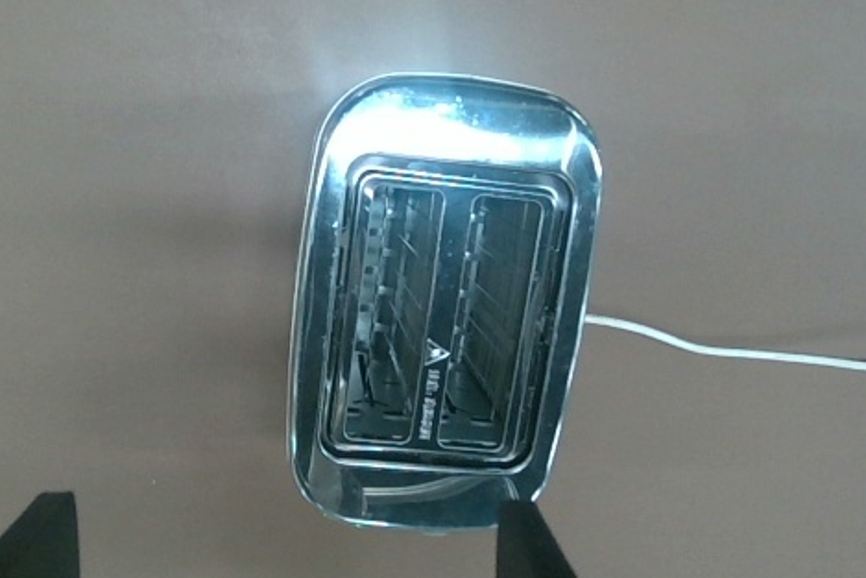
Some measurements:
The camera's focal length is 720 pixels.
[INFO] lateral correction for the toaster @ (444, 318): Right
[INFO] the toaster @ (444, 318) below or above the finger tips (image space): Above
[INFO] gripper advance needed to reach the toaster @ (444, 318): 22 centimeters
